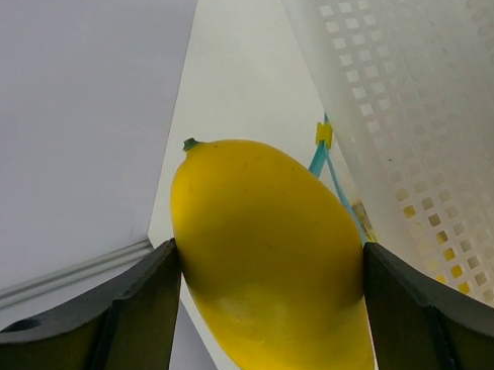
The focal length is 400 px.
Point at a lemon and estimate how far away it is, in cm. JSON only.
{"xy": [268, 258], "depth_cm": 12.4}
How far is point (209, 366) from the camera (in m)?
0.816
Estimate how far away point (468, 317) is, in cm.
7.8
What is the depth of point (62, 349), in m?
0.065
